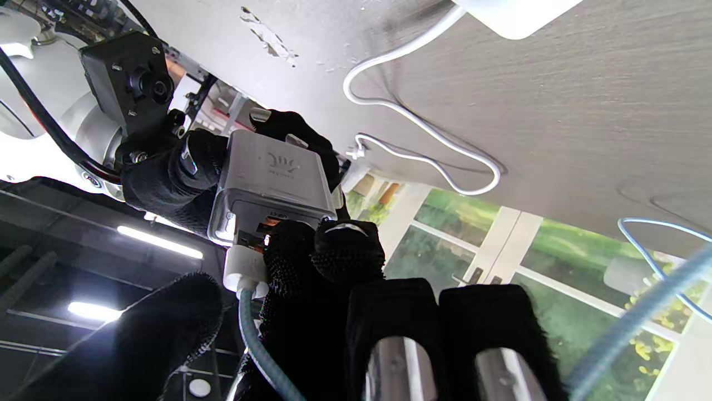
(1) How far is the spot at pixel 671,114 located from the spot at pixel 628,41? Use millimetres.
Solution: 57
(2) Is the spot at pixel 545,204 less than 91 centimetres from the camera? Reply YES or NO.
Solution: YES
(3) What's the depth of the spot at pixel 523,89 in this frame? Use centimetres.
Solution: 21.0
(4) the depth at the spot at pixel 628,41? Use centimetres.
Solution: 13.5
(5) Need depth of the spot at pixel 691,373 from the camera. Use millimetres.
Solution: 320
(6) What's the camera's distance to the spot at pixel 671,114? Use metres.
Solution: 0.159
